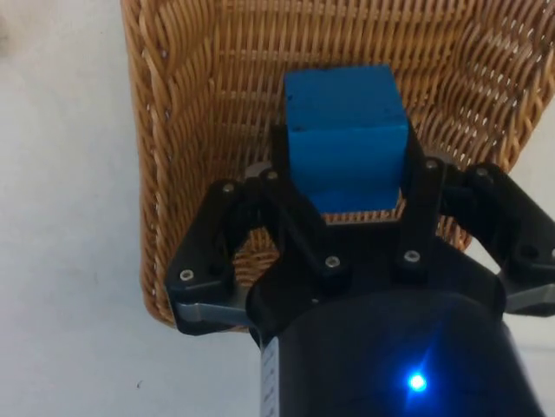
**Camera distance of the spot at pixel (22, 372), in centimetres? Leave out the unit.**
49.4

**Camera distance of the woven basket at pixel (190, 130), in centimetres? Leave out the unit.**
27.4

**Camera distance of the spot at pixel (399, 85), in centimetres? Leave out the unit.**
29.0

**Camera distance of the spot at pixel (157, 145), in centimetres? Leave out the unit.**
24.5

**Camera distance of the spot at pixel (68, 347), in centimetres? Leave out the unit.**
47.1

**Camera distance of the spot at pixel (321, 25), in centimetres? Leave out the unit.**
26.3

